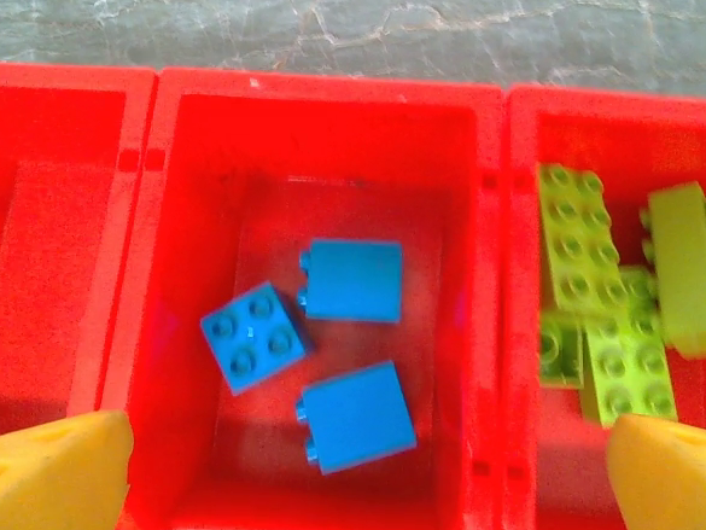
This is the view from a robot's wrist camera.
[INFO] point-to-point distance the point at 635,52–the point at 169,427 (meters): 0.281
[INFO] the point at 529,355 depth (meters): 0.140
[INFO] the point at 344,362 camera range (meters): 0.219
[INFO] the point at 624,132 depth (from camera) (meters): 0.157
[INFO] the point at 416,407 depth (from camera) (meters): 0.214
